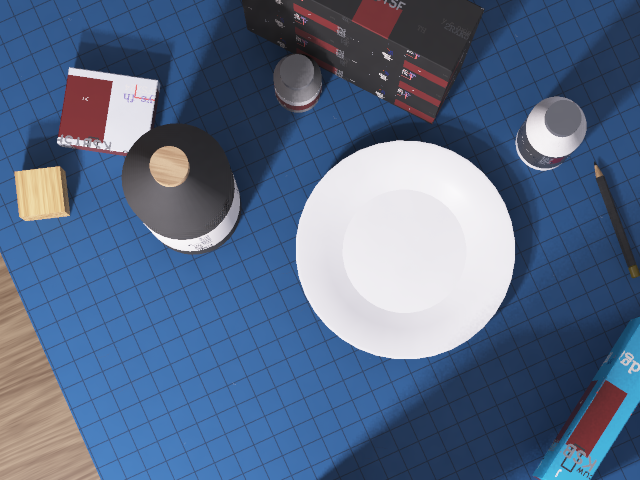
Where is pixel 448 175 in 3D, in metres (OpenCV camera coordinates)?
(0.117, -0.059, 1.886)

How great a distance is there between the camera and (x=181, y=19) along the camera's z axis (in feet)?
6.276

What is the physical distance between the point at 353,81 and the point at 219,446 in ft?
1.163

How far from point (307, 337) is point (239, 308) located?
0.222 ft

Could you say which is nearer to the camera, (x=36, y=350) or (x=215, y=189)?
(x=215, y=189)

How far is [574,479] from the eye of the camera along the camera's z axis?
5.865ft

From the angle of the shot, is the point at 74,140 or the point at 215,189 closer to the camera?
the point at 215,189

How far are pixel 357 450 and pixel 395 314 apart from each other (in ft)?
0.421

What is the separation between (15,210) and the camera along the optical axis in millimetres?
1897

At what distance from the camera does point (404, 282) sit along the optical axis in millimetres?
1888

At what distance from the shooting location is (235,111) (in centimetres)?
190.5

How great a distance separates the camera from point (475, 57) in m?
1.910

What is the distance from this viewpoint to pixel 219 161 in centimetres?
165.5

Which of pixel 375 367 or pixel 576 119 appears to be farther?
pixel 375 367

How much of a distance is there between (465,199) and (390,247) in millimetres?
81

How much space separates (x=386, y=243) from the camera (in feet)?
6.203

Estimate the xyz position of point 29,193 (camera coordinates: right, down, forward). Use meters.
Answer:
(-0.261, -0.042, 1.857)
